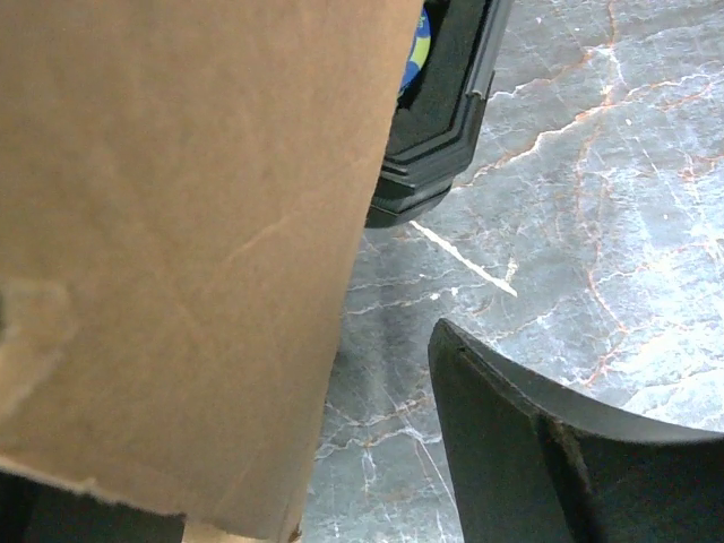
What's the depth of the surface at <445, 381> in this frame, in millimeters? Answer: The camera is 131 mm from the surface at <445, 381>.
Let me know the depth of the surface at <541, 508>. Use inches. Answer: Looks like 2.9 in.
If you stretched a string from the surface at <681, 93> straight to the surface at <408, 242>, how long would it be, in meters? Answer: I'd say 0.120 m.
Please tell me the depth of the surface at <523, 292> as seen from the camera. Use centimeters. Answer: 17.0 cm from the camera.
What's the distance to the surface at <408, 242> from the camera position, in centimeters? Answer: Its depth is about 17.0 cm.
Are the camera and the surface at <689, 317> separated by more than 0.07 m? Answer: Yep
